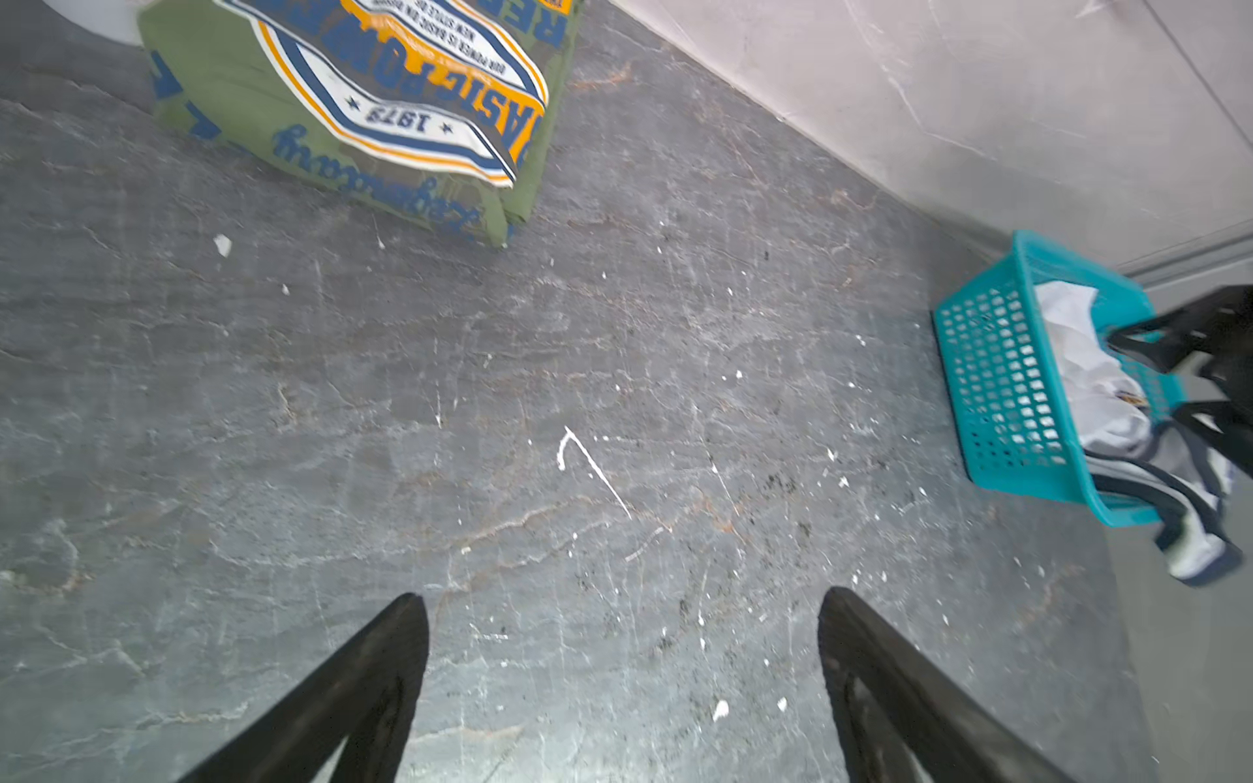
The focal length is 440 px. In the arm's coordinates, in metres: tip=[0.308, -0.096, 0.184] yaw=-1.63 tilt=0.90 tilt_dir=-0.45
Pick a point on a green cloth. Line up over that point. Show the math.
Green cloth: at (424, 102)
Going straight down, the gripper lands at: (484, 578)
Error right in the picture: about -0.065 m
Error up in the picture: about 0.243 m
Picture right, in the arm's axes = (cos(yaw), sin(yaw)) = (cos(-1.63), sin(-1.63)) = (-0.059, -0.998)
Picture up, in the arm's axes = (-sin(yaw), cos(yaw)) = (0.998, -0.059)
Move = error right * picture right + error up * picture up = -0.065 * (-0.059, -0.998) + 0.243 * (0.998, -0.059) = (0.246, 0.051) m
Goal = tip + move = (0.308, -0.096) + (0.246, 0.051) = (0.554, -0.045) m
Distance to move = sqrt(0.246^2 + 0.051^2) = 0.251 m
Already lined up (within 0.02 m)? 0.251 >= 0.02, so no
